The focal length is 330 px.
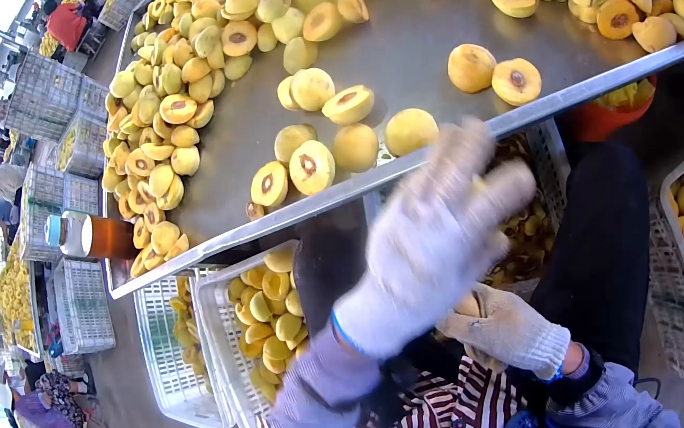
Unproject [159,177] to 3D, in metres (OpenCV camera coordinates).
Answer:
(-0.373, -0.067, 0.586)

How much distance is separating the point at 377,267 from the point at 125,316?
1.746 m

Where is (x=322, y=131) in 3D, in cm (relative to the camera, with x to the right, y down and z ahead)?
(-3.3, -13.1, 51.2)

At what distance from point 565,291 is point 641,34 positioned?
0.357 m

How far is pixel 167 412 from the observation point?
31.09 inches

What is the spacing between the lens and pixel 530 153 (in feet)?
2.063

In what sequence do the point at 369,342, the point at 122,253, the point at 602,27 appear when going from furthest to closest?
the point at 122,253 → the point at 602,27 → the point at 369,342

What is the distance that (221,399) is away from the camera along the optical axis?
0.694 meters

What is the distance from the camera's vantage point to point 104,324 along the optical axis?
143.8 centimetres

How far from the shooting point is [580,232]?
0.290 m

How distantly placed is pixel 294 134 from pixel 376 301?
0.992 feet

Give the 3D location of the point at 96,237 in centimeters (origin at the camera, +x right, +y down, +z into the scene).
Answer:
(-57.0, 6.6, 59.5)

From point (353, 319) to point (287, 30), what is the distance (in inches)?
19.12

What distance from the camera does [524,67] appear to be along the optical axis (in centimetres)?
32.1

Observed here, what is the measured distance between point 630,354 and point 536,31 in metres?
0.461

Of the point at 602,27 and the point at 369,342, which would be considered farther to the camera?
the point at 602,27

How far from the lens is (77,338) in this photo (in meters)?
1.236

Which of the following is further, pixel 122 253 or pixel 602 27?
pixel 122 253

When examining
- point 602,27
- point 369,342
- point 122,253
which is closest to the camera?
point 369,342

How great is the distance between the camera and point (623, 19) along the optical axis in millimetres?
254

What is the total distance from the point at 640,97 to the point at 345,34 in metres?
0.593

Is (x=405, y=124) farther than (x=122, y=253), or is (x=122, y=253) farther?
(x=122, y=253)

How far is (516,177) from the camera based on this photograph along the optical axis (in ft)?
0.687
